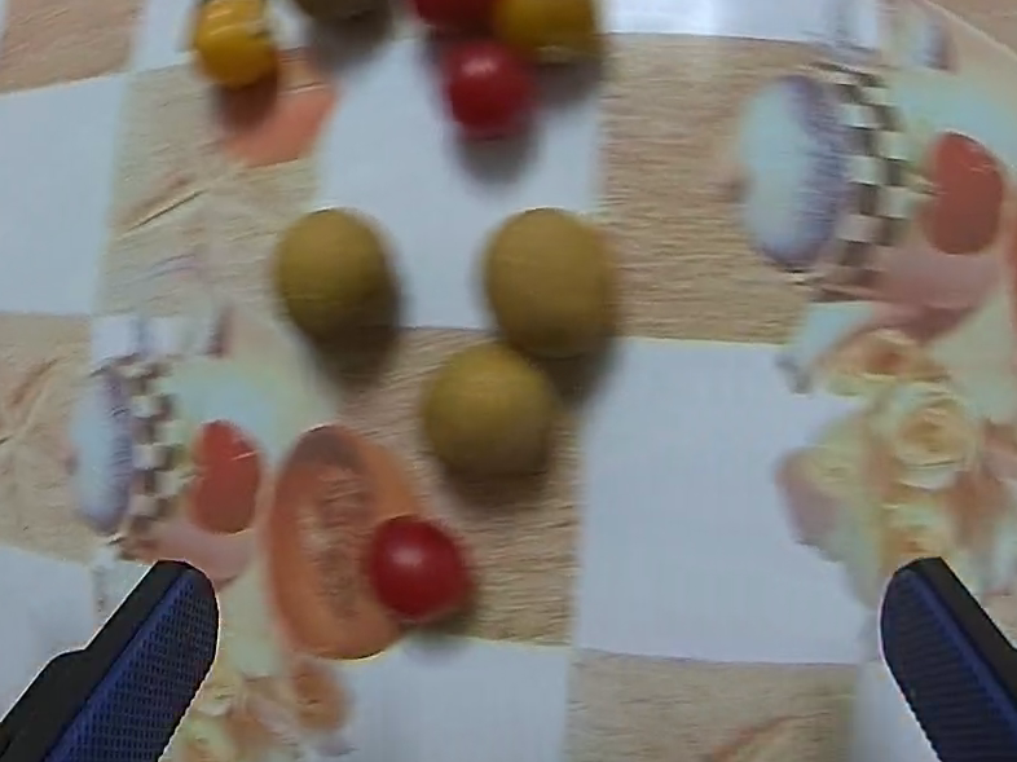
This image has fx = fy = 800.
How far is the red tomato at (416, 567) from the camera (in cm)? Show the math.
Physical span ≈ 2.3 cm
Edges: (392, 518), (444, 622)
Span in the image = √((444 - 392)² + (622 - 518)²) = 116 px
Depth = focal length · physical span / span in the image = 800 · 2.3 / 116 = 15.9 cm
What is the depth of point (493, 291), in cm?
14.8
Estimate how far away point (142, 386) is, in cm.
18.1
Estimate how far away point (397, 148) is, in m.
0.173
